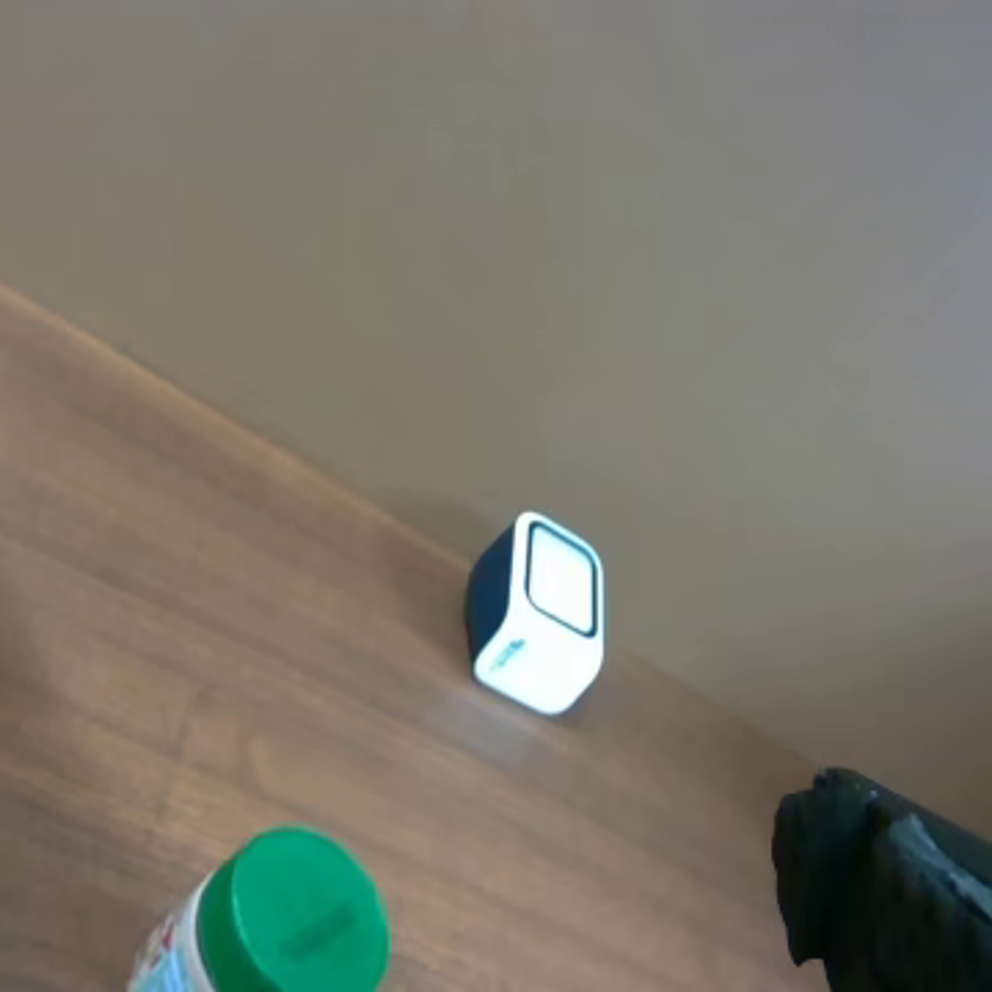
(1) How far is the fingertip position from the green-lidded bottle at (279, 924)?
Solution: Approx. 5.3 inches.
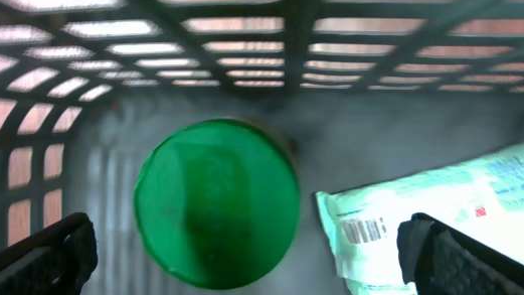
(2) How far is the fingertip position from the barcode at (364, 231)?
Solution: Approx. 4.2 inches.
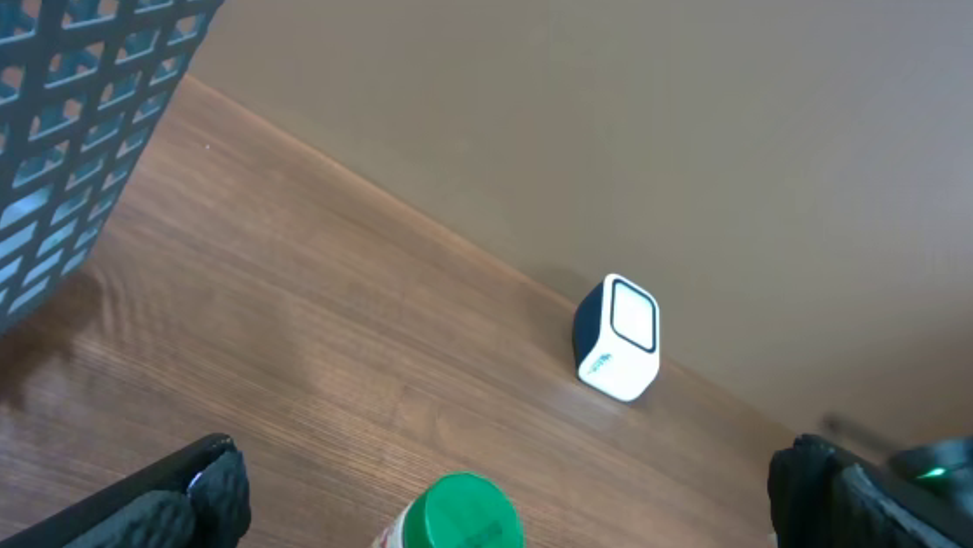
(3) How far is the fingertip position from the green-lidded bottle at (433, 529)?
Solution: Approx. 5.3 inches.
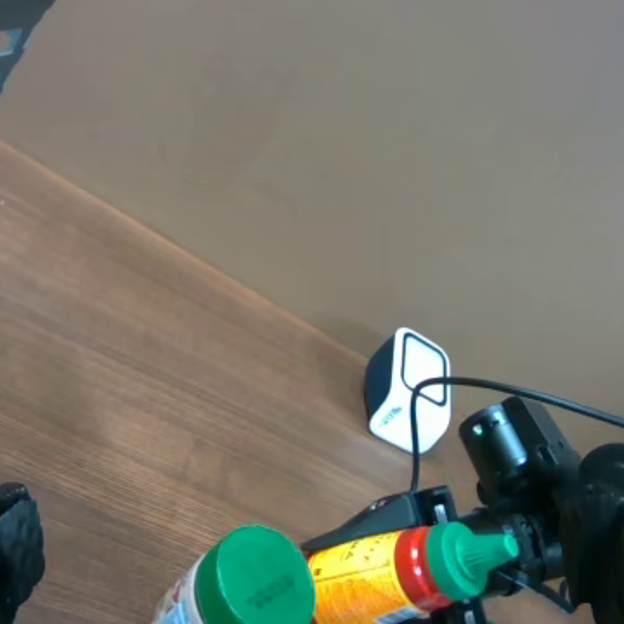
(4) How far is the fingertip position from the green-lidded bottle at (214, 595)?
Solution: Approx. 5.5 inches.
